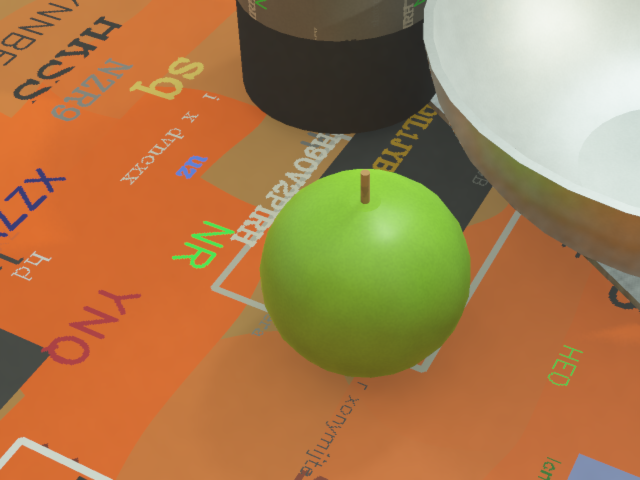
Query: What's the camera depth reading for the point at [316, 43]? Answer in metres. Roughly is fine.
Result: The z-distance from the camera to the point at [316, 43] is 0.39 meters.
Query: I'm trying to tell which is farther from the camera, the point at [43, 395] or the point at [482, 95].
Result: Of the point at [43, 395] and the point at [482, 95], the one with the larger depth is the point at [482, 95].
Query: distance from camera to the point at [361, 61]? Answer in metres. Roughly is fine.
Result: Relative to the camera, the point at [361, 61] sits at a depth of 0.39 meters.
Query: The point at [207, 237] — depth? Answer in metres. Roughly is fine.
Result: Looking through the camera, the point at [207, 237] is about 0.38 meters away.
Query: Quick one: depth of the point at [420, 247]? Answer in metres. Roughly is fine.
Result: Along the camera's viewing axis, the point at [420, 247] is 0.30 meters out.
